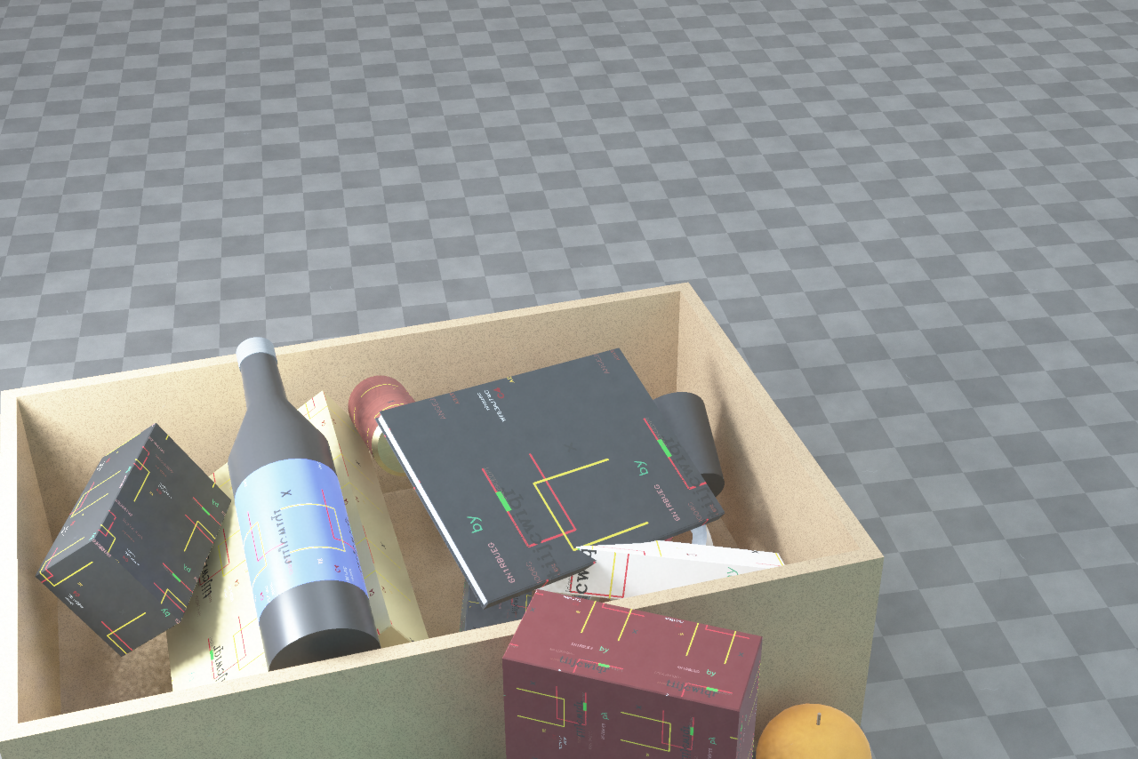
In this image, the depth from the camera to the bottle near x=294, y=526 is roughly 1.07 m.
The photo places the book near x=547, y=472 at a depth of 1.18 m.
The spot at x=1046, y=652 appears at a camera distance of 1.26 m.
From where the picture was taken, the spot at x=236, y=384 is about 1.32 m away.
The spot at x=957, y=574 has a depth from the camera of 1.34 m.
